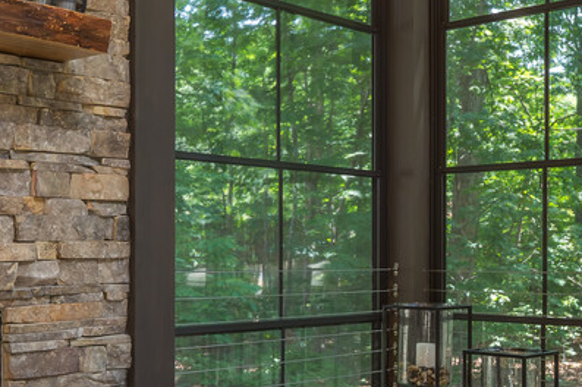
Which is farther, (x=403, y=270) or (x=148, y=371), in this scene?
(x=403, y=270)

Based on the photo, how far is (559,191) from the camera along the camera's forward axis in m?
3.89

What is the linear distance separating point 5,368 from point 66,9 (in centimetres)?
102

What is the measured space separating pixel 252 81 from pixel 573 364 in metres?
1.59

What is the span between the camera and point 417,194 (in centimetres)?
421

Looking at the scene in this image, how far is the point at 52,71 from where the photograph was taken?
9.30ft

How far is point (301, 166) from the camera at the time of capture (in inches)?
150

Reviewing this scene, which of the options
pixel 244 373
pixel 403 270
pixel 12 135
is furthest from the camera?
pixel 403 270

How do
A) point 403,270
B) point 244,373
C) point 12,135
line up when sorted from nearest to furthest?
point 12,135
point 244,373
point 403,270

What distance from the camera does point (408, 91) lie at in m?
4.22

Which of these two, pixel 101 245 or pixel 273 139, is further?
pixel 273 139

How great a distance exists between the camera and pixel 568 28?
3896mm

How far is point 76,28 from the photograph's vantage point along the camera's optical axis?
104 inches

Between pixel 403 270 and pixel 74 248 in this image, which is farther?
pixel 403 270

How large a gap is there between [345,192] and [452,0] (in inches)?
37.6

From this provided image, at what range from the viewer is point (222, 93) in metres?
3.50

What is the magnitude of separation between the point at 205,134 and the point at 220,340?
2.37 feet

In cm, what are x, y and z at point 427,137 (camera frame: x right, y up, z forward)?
(56, 24, 425)

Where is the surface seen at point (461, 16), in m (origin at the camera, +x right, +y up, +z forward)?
(0.70, 0.73, 4.23)

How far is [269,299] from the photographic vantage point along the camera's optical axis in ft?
11.9

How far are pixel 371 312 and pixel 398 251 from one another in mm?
278

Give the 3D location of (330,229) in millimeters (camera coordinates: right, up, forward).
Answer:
(151, -142, 3939)

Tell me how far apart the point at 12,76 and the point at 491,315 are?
86.2 inches
